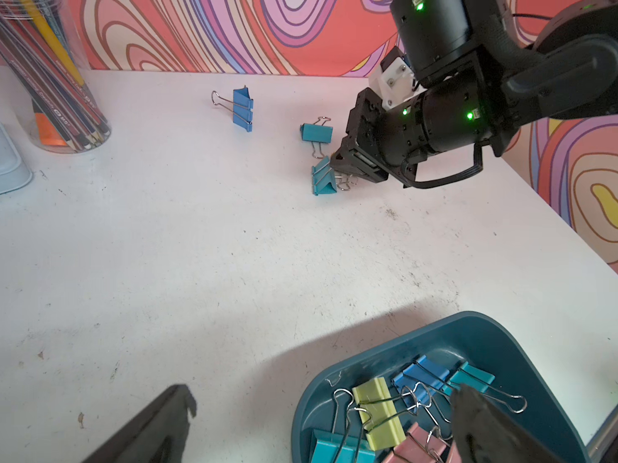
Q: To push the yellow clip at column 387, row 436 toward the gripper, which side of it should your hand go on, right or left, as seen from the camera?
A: Right.
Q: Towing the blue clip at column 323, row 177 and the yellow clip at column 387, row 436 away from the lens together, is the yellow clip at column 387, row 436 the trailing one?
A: Yes.
